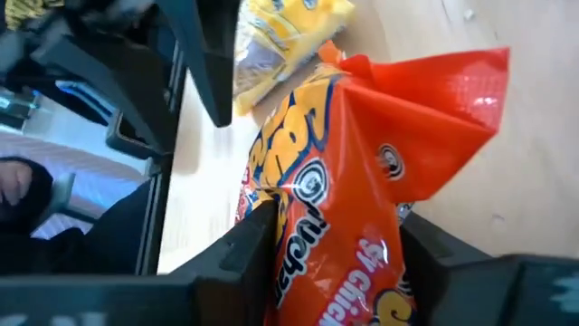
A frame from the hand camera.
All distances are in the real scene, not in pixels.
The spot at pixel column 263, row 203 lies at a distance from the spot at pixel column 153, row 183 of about 0.242 m.
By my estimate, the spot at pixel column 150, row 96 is 0.167 m from the camera.
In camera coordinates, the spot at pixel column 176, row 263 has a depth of 0.231 m.
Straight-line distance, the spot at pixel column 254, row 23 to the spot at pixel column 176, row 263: 0.195 m.
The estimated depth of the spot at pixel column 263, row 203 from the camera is 0.100 m.
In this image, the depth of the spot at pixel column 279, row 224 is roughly 0.086 m.
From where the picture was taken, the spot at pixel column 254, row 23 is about 0.223 m away.
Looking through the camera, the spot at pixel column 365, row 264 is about 0.069 m away.
